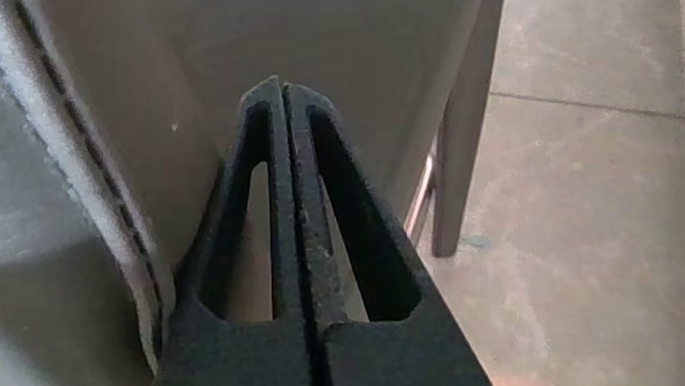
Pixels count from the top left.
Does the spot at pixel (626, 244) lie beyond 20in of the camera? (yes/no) yes
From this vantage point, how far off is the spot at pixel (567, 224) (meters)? approx. 0.855m
